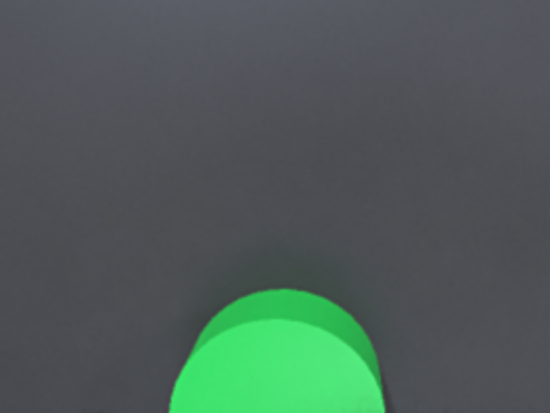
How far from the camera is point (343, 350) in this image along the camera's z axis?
0.130 metres

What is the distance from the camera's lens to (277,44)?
13.5 centimetres

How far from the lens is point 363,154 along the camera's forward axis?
0.452 feet

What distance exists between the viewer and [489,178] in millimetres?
136

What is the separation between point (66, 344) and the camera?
0.506ft

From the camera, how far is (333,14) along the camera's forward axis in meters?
0.132

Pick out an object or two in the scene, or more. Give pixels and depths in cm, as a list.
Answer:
- cap [279, 408]: 13.4 cm

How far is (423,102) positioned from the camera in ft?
0.440
